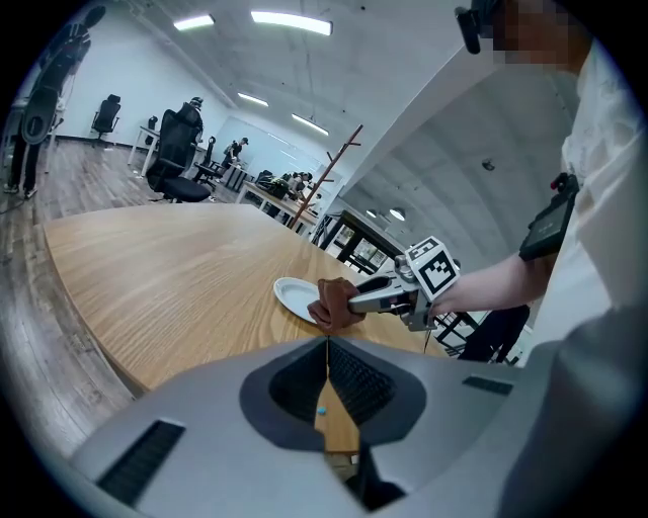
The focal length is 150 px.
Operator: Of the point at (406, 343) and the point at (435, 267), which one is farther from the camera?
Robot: The point at (406, 343), by depth.
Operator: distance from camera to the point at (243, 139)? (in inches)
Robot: About 156.4 inches from the camera.
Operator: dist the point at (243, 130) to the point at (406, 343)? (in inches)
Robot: Best guess: 270.9 inches.
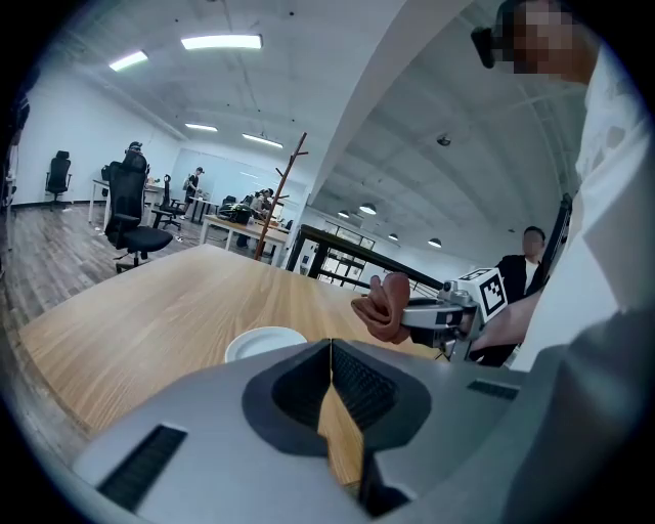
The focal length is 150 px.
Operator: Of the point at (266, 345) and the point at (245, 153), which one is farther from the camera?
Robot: The point at (245, 153), by depth.
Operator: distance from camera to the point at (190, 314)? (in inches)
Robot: About 10.0 inches from the camera.
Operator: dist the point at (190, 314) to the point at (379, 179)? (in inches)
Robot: Best guess: 214.5 inches.
